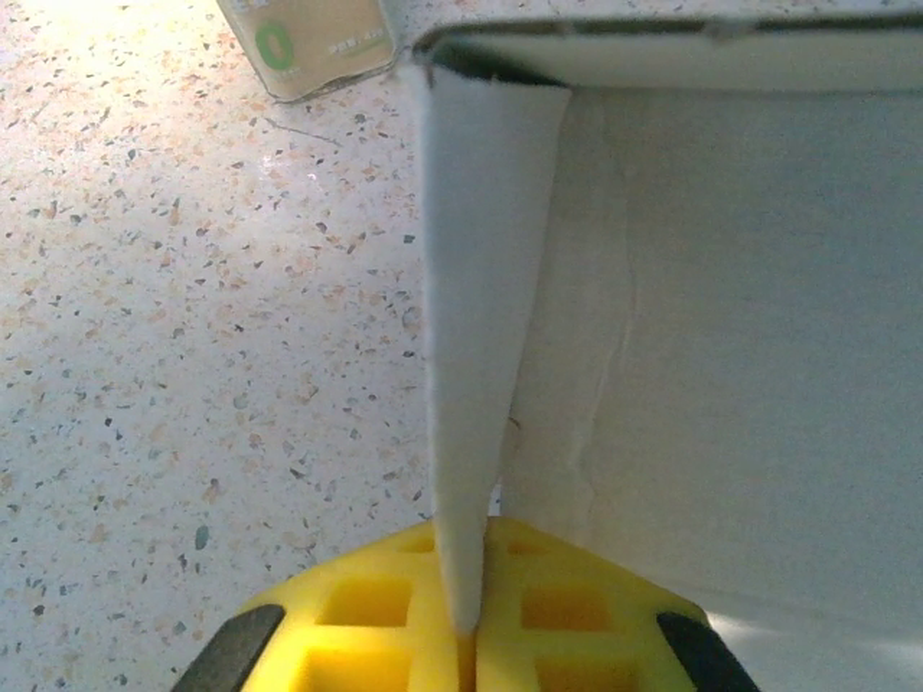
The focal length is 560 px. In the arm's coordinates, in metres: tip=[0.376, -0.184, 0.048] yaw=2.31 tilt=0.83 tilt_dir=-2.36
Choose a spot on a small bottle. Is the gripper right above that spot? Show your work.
Small bottle: pixel (306, 46)
Spot straight below the gripper: (478, 551)
Offset right in the image ≈ -0.046 m
Offset up in the image ≈ 0.132 m
Image right, in the arm's axes = (cos(yaw), sin(yaw)) = (cos(2.31), sin(2.31)) = (-0.674, 0.739)
Image up, in the arm's axes = (-sin(yaw), cos(yaw)) = (-0.739, -0.674)
Move = offset right * image right + offset up * image up = -0.046 * (-0.674, 0.739) + 0.132 * (-0.739, -0.674) = (-0.067, -0.123) m
New position = tip + move = (0.376, -0.184) + (-0.067, -0.123) = (0.309, -0.307) m
Distance to move = sqrt((-0.067)^2 + (-0.123)^2) = 0.140 m
Lined up (within 0.02 m)? 0.140 >= 0.02, so no
